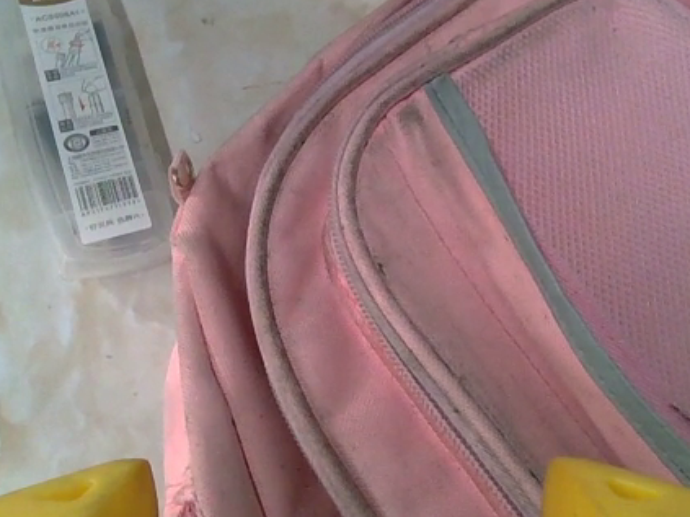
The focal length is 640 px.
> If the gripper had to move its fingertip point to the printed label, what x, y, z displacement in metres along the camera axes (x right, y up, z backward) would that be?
-0.085, 0.050, -0.133
